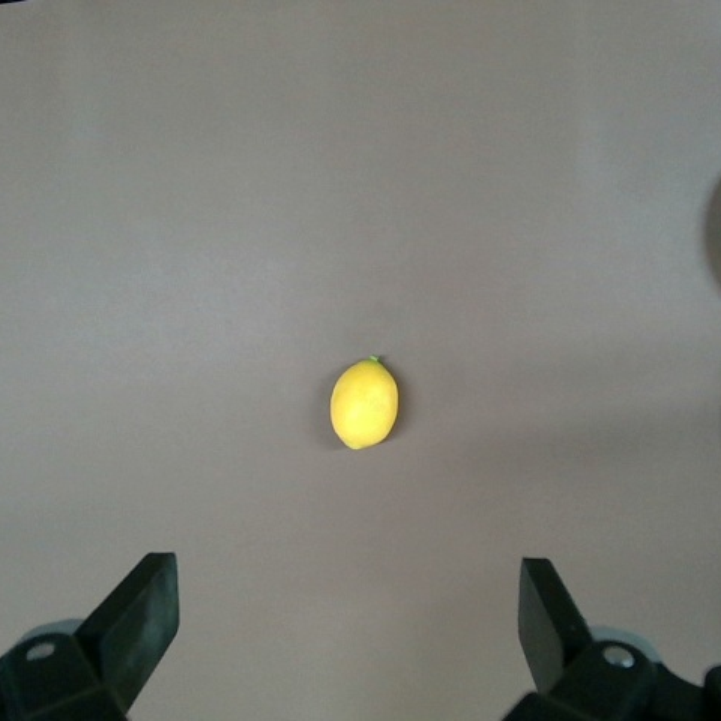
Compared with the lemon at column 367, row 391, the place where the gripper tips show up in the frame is lower.
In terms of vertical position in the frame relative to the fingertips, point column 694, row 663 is further down.
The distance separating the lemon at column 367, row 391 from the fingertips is 16 in.
